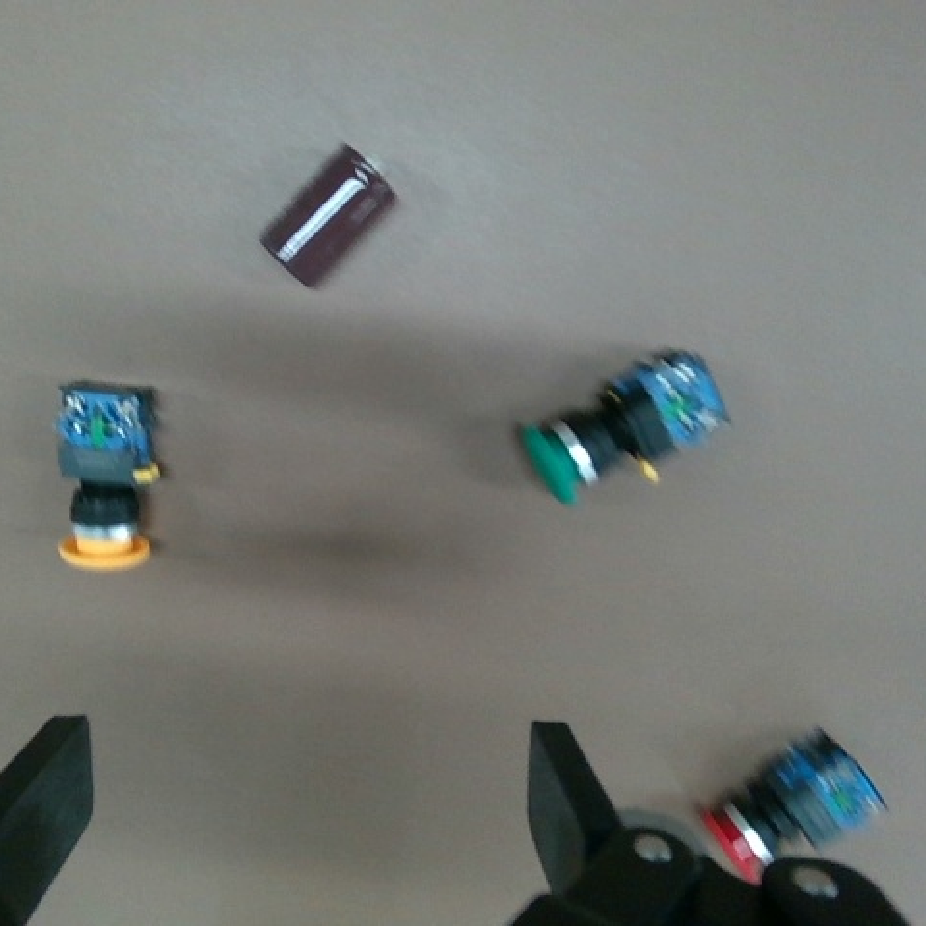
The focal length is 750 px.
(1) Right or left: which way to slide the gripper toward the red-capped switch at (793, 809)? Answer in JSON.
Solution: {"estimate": "right"}
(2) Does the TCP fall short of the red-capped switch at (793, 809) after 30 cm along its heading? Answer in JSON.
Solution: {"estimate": false}
